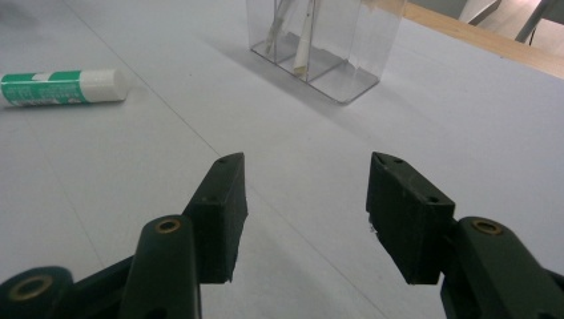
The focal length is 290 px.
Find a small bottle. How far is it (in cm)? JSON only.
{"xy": [88, 85], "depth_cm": 22.4}
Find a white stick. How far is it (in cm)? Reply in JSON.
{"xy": [302, 53], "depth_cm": 24.4}
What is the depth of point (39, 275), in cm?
5.4
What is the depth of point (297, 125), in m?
0.228
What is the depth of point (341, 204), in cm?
18.4
